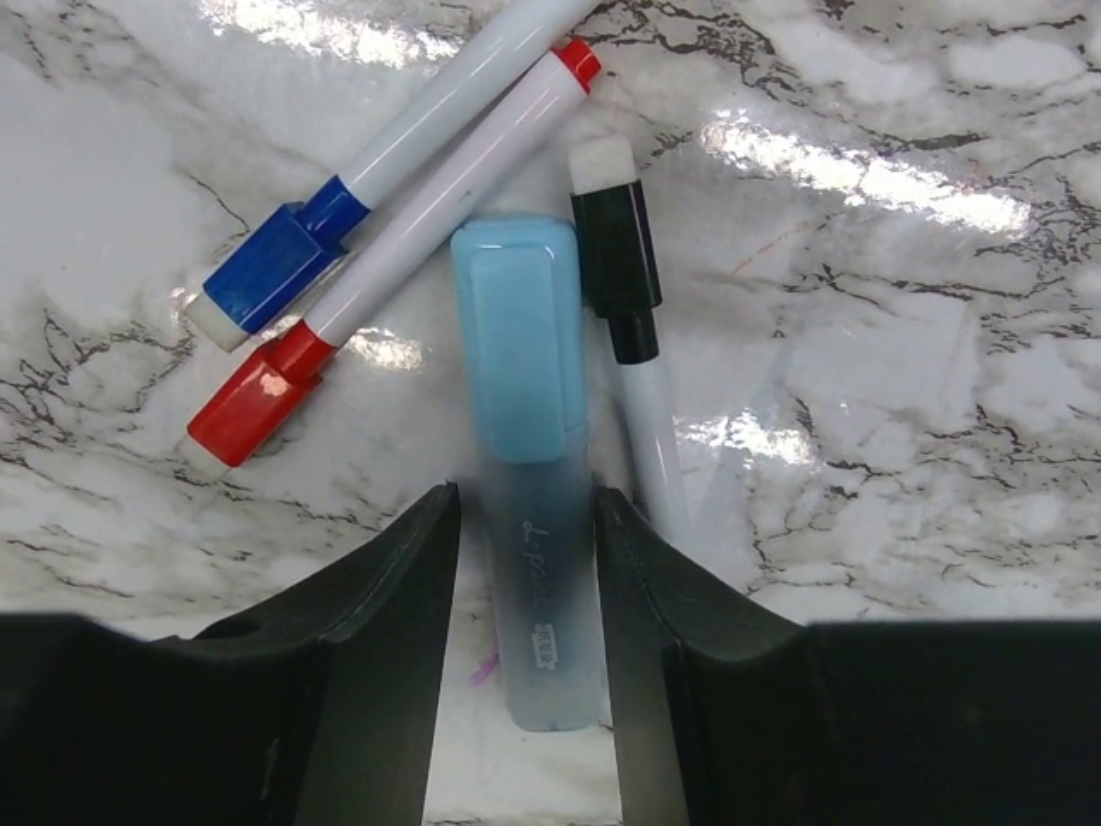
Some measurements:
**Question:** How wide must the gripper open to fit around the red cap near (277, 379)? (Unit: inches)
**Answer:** 0.5 in

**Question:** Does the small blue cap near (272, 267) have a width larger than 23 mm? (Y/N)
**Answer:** N.

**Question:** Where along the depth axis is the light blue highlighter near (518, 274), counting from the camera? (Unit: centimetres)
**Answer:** 11.7 cm.

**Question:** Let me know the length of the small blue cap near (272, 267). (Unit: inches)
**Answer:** Approximately 1.3 in.

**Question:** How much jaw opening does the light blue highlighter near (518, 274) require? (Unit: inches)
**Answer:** That'd be about 0.9 in.

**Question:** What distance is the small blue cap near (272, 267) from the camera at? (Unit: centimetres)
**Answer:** Approximately 12.3 cm.

